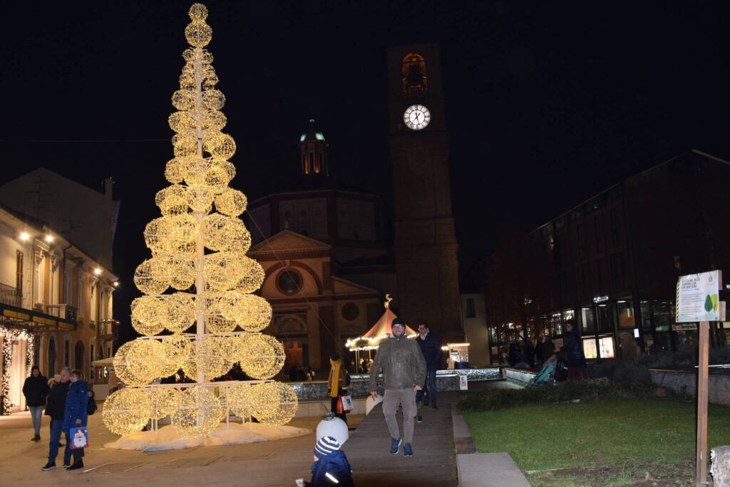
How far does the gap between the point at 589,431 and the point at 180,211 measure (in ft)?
29.4

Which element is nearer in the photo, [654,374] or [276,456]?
[276,456]

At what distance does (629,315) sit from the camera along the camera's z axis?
45625 millimetres

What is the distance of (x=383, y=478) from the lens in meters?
7.38

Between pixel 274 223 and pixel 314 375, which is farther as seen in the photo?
pixel 274 223

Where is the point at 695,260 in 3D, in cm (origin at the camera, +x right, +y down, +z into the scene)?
(1888, 96, 4328)

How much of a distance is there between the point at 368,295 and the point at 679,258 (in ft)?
87.0

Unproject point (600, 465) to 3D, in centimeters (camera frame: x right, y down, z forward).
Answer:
(215, 204, 692)

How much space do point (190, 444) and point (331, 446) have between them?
9.00m

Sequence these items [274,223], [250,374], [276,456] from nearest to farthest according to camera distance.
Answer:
[276,456] < [250,374] < [274,223]

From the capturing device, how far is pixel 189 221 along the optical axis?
14695 mm

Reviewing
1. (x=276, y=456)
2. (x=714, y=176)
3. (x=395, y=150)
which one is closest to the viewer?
(x=276, y=456)

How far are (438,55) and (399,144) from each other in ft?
21.2

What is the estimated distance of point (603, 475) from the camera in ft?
21.4

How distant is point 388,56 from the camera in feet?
166

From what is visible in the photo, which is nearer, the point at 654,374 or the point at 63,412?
the point at 63,412

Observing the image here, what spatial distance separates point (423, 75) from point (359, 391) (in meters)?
33.7

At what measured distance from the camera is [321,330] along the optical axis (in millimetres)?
61688

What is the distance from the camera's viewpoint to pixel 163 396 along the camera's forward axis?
13812 mm

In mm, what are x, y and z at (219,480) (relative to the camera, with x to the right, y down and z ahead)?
(-1742, 2841, 9055)

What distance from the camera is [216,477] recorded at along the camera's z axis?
937cm

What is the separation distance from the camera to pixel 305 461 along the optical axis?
34.9 feet

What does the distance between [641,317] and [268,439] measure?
34837 millimetres
